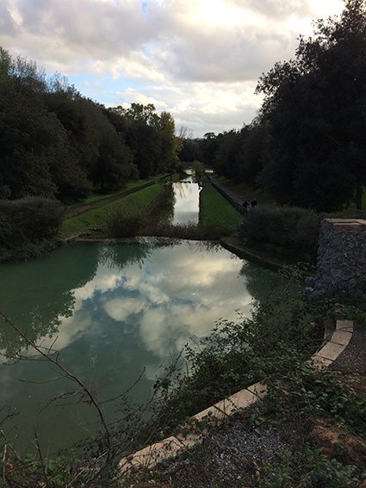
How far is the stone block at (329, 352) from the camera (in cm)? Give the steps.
Endpoints: (316, 355), (345, 345)
Actual span ~ 43.0 cm
Span in pixels = sqrt((345 - 316)**2 + (355 - 345)**2) = 31 px
Focal length ~ 390 px
Distance from the camera = focal length * actual span / span in pixels = 390 * 43.0 / 31 = 541.0 cm
